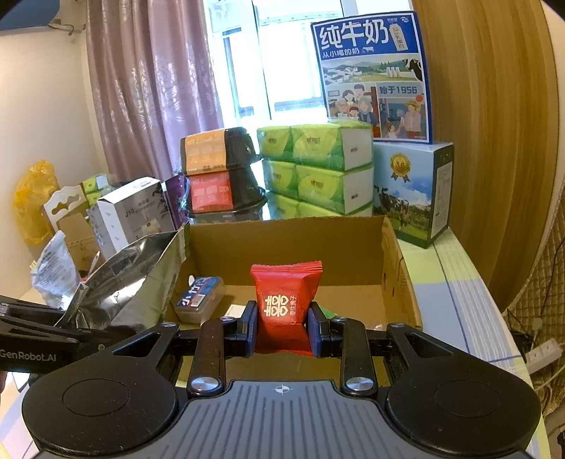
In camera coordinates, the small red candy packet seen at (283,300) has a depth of 13.7cm.
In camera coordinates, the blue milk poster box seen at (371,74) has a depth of 42.1cm.
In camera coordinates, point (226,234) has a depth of 42.0cm.
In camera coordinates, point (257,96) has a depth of 143.4cm.
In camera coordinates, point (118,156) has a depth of 155.9cm.
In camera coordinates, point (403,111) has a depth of 43.0cm.
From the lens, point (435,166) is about 40.3cm away.
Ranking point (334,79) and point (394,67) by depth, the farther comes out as point (334,79).
